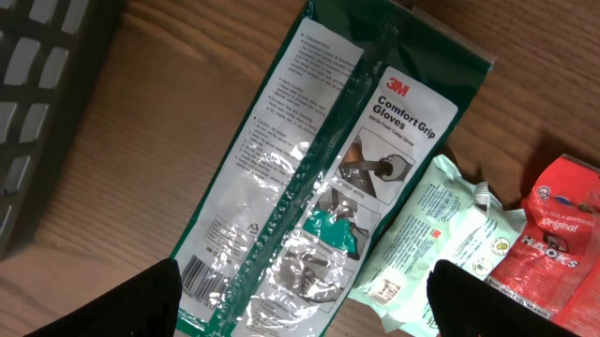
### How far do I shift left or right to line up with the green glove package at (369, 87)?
right: 1.9 in

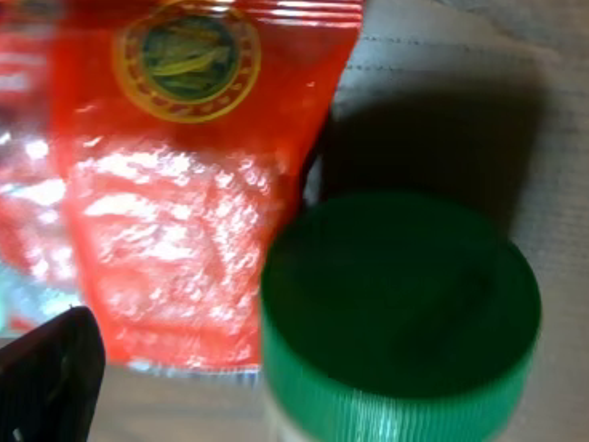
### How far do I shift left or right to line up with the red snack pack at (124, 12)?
left: 1.9 in

